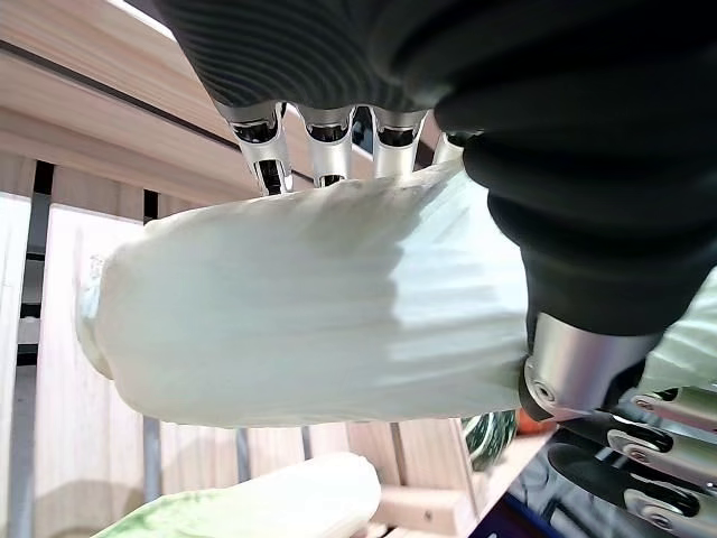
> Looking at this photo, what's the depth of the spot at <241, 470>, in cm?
Looking through the camera, the spot at <241, 470> is about 33.8 cm away.
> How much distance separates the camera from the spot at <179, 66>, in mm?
The camera is separated from the spot at <179, 66> by 253 mm.
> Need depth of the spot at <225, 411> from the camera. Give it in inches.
Relative to the camera, the spot at <225, 411> sits at a depth of 4.4 in.
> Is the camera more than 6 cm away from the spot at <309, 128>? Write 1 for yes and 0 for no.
1
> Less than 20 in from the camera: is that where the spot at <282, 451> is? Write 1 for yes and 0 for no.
1
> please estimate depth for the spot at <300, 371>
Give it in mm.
The camera is separated from the spot at <300, 371> by 107 mm.
